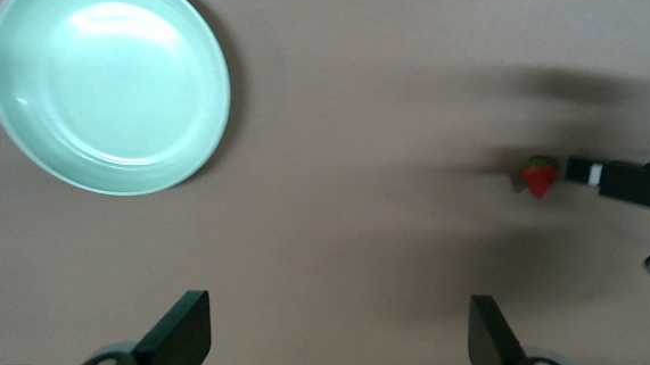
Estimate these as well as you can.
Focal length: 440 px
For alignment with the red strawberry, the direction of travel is right.
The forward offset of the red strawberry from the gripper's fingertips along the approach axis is 257 mm.
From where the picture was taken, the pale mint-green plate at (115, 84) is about 392 mm away.
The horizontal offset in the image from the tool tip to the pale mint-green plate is 216 mm to the left.
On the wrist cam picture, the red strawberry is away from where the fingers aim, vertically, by 23 mm up.
